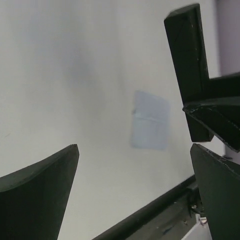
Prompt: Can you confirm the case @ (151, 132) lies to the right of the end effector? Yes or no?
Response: yes

